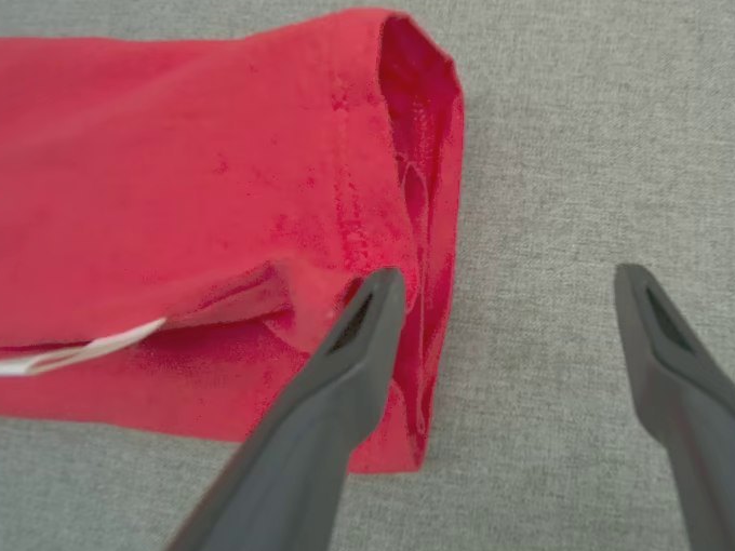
### Camera distance of the spot at pixel 429,4? Tell me briefly.
Roughly 0.188 m.

### The spot at pixel 693,231 is how far from the camera? Tell me briefly.
Somewhere near 0.141 m.

### How far is the spot at pixel 620,0 to the spot at pixel 322,414? Tell me briefly.
It comes to 0.173 m.

### Seen from the camera, which is farther off, the spot at pixel 494,339 or the spot at pixel 10,84? Tell me briefly.
The more distant is the spot at pixel 10,84.

### I'd like to know which is nearer the camera: the spot at pixel 322,414 or the spot at pixel 620,0. Tell me briefly.
The closer one is the spot at pixel 322,414.

### Tell me how far it is between the spot at pixel 10,84 and the spot at pixel 395,424. Tell me briefly.
Roughly 0.189 m.

### is the camera less than 0.3 m away from the spot at pixel 395,424
Write 1 for yes and 0 for no.
1

### Next, the distance between the spot at pixel 429,4 and the spot at pixel 494,339. Tell me briefly.
~0.124 m

